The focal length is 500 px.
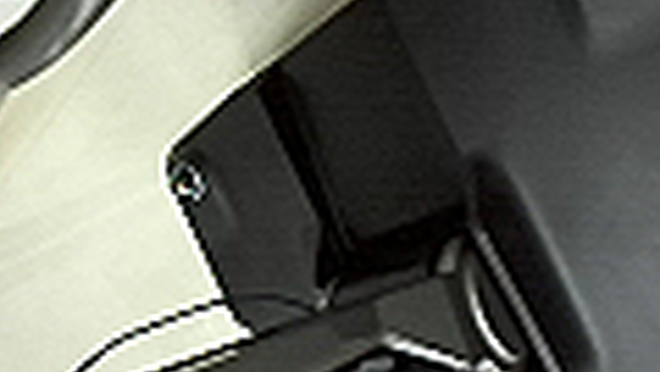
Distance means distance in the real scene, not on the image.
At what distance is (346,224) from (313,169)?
76 millimetres

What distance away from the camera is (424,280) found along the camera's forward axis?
1.356ft

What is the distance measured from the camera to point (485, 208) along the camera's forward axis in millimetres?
428

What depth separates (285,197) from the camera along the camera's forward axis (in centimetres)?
59.4

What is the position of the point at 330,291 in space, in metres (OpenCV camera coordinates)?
(0.001, 0.106, 0.503)

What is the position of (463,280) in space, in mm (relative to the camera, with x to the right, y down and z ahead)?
(111, 79, 408)

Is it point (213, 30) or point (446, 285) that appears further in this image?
point (213, 30)

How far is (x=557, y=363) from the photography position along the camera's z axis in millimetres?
419

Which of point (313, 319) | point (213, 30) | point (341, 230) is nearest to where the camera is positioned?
point (313, 319)

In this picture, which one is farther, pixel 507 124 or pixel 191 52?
pixel 191 52

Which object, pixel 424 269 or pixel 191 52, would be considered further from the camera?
pixel 191 52

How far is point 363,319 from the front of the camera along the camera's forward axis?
39.8cm

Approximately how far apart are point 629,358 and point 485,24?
0.305 meters

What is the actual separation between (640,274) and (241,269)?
1.541 ft

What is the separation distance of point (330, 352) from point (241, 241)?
31.0 cm

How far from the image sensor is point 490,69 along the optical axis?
0.418 meters

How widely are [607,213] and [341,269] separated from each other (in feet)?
0.915

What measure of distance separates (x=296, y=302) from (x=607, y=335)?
1.167ft

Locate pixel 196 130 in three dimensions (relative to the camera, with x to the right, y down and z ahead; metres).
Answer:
(-0.171, -0.072, 0.666)

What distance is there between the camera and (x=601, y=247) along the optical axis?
1.305ft

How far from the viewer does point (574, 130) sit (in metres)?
0.395

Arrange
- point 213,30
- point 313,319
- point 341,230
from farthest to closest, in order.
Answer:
1. point 213,30
2. point 341,230
3. point 313,319

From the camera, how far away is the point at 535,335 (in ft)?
1.363
